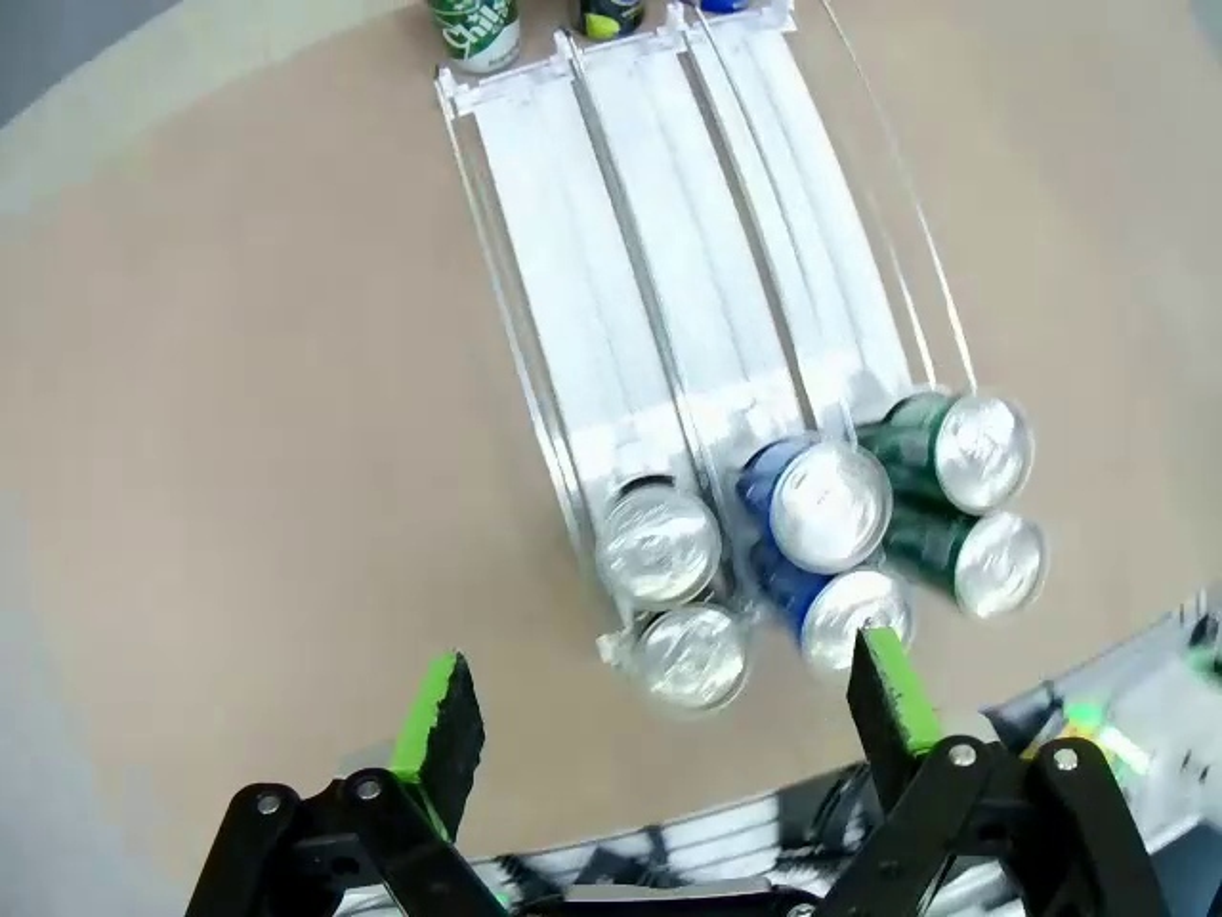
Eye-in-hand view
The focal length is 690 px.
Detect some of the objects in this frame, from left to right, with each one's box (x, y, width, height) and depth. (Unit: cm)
1. black soda can: [596, 476, 126, 135], 29.4 cm
2. blue soda can: [735, 434, 159, 139], 27.5 cm
3. blue soda can: [748, 541, 165, 130], 27.7 cm
4. green soda can: [857, 392, 176, 122], 27.2 cm
5. green soda can: [882, 501, 166, 118], 27.5 cm

